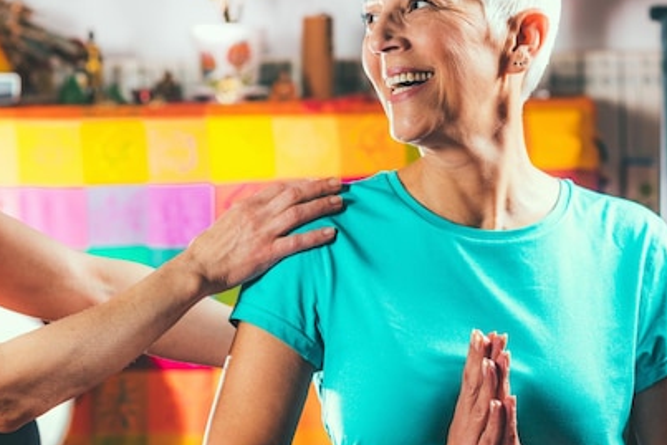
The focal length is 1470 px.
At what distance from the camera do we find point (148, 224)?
3.44 metres

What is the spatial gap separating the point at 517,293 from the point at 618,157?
9.22ft

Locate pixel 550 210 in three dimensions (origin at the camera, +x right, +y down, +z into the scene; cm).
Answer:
(21, -1, 145)

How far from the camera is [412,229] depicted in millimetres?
1386

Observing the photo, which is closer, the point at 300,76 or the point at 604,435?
the point at 604,435

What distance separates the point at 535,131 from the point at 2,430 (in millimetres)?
2124

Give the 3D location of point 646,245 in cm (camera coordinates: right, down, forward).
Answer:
(31, 2, 143)

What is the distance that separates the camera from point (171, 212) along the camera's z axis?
345cm

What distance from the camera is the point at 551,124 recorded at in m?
3.52

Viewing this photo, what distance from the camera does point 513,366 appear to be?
134 centimetres

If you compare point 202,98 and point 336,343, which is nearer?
point 336,343

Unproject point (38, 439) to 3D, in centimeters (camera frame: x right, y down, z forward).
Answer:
(-39, 28, 192)

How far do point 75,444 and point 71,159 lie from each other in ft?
2.23

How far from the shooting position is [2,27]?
3849 mm

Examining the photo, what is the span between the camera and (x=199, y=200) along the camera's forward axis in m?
3.46

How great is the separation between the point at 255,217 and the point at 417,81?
0.22 metres

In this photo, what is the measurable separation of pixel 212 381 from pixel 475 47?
2.20m

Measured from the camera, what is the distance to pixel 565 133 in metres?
3.52

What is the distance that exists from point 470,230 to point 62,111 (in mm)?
2284

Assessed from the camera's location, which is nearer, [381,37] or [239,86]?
[381,37]

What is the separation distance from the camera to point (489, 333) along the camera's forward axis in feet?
4.39
